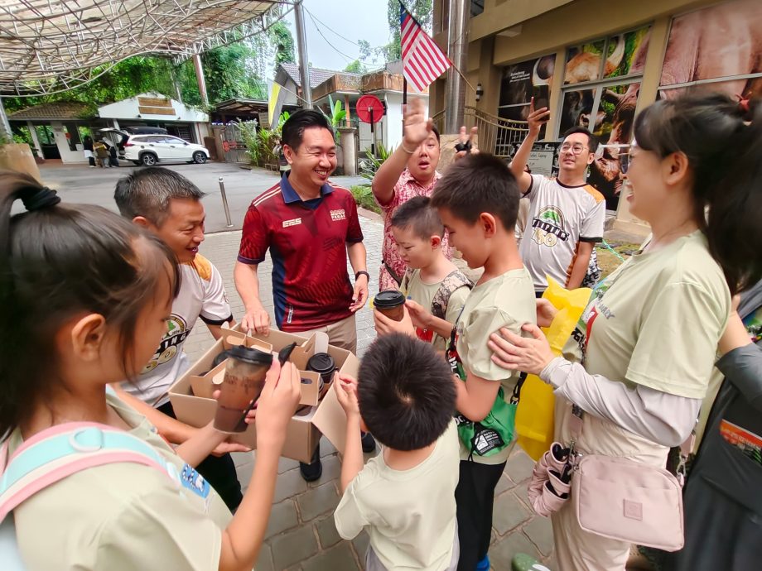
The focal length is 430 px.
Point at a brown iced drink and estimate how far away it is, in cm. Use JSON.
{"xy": [240, 386], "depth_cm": 76.0}
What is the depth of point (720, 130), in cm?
66.7
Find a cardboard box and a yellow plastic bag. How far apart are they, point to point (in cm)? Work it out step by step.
Cardboard box: pixel (310, 407), depth ≈ 95.7 cm
Yellow plastic bag: pixel (534, 386), depth ≈ 96.2 cm
Gap in the image plane ≈ 50.7 cm
Depth gap = 96.2 - 95.7 = 0.5 cm
Total distance = √(gap in the image plane² + depth gap²) = √(50.7² + 0.5²) = 50.7 cm
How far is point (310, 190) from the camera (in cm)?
132.0
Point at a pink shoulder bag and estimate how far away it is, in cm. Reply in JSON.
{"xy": [613, 492], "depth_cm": 77.7}
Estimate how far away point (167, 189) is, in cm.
101.1
